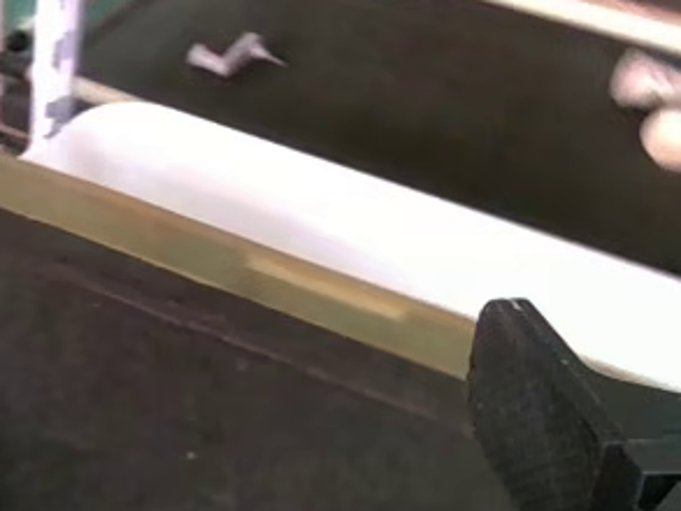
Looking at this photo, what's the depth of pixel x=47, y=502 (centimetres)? about 37.5 cm
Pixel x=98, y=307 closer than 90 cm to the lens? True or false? true
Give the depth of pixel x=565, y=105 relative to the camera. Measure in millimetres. about 1720 mm
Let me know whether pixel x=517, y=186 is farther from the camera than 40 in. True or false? true
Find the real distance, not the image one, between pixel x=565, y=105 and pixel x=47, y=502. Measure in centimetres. about 145.5 cm
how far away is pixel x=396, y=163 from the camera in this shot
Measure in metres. about 1.492 m
